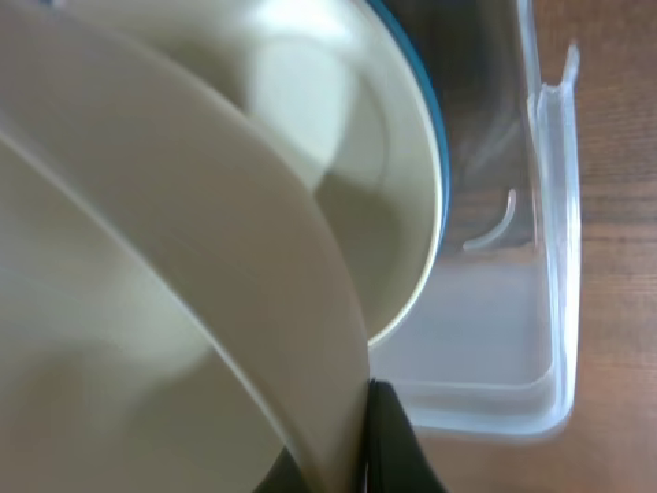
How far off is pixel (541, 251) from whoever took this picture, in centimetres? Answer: 21.2 centimetres
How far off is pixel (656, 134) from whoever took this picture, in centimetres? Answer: 17.0 centimetres
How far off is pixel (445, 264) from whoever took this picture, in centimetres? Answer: 23.7 centimetres
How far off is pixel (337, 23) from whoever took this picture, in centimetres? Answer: 16.9 centimetres
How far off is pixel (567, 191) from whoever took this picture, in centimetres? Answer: 19.4 centimetres
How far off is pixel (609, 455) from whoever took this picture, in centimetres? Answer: 25.0 centimetres
